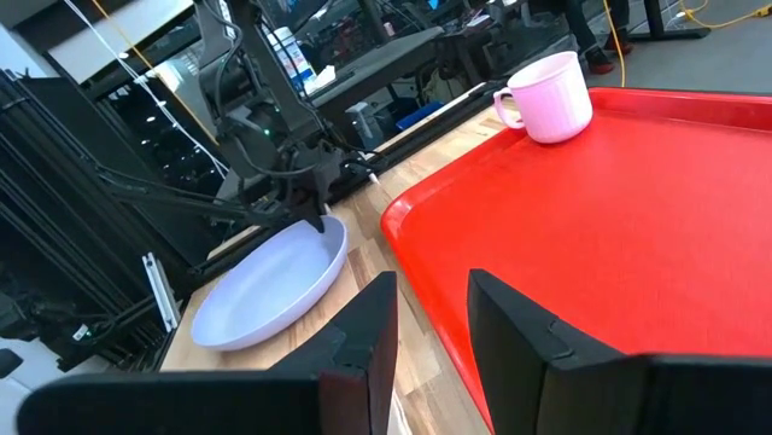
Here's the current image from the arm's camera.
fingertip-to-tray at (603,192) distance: 342 mm
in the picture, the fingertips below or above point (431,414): above
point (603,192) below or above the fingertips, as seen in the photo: above
